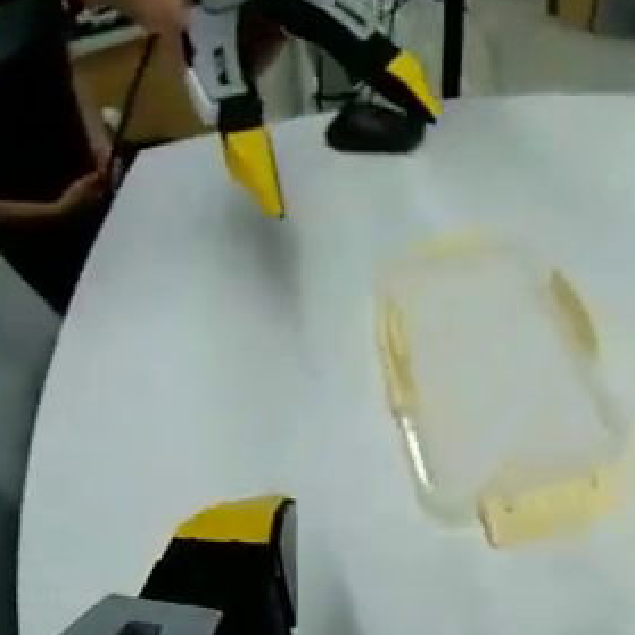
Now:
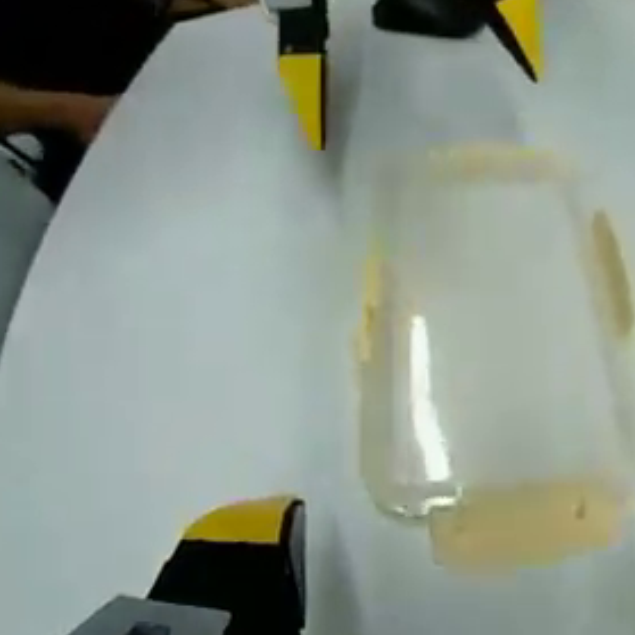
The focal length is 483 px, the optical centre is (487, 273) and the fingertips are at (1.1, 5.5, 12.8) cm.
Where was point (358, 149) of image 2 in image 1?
[340, 249]
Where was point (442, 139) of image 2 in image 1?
[408, 235]
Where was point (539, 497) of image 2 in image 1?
[563, 474]
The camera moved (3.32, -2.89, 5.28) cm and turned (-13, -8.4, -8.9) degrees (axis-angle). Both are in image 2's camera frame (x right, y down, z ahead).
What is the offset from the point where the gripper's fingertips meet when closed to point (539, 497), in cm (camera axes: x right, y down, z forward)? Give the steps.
Same point in image 1: (563, 474)
Lens distortion: large, but it has little effect on this depth
With the camera's turn undone = (563, 474) rotated by (13, 8.4, 8.9) degrees = (607, 373)
Disparity in y = 373 - 497 = -124 px
Pixels from centre = 373 - 273 = 100 px
Depth = (focal length * move down - pixels from centre * move ahead) / disparity = (483 * (-2.89) - 100 * 5.28) / (-124) = (-1395.87 - 528) / (-124) = -1923.87 / (-124) = 15.5 cm
Right of the camera ~ 1.8 cm
Down from the camera ~ 7.8 cm
Offset = (right, down, depth) - fingertips = (1.8, 7.8, 15.5) - (1.1, 5.5, 12.8) = (0.7, 2.3, 2.7) cm
Between the fingers? no
